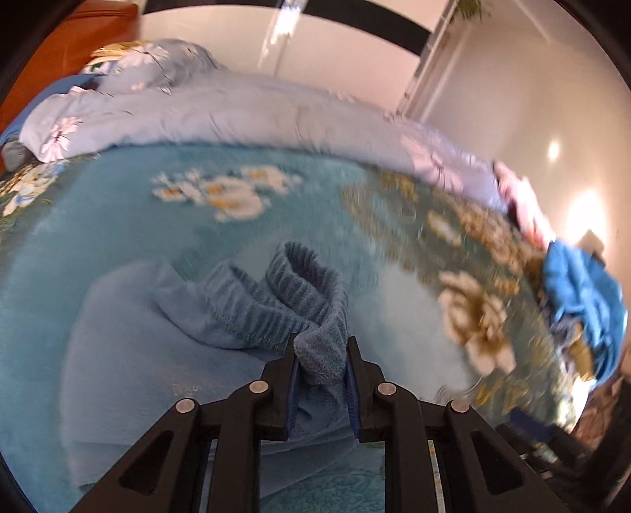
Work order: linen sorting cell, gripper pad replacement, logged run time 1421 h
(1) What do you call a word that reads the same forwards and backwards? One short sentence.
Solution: It's called a palindrome.
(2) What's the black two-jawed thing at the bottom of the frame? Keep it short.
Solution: A gripper
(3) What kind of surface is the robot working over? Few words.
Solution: A bed with patterned bedding
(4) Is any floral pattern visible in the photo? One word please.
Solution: Yes
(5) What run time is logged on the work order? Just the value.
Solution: 1421 h
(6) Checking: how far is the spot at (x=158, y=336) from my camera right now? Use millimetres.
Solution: 137
